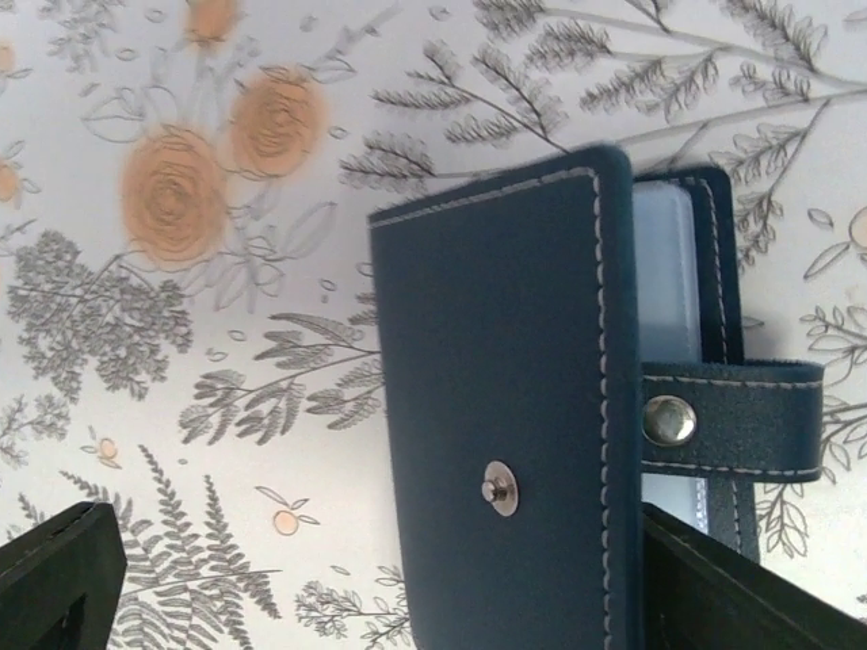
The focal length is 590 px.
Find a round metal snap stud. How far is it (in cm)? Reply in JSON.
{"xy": [671, 416], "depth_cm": 10.7}
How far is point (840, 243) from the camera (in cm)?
11.4
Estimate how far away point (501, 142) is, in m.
0.138
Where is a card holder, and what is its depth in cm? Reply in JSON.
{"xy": [534, 413], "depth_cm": 9.4}
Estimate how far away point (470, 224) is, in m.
0.104
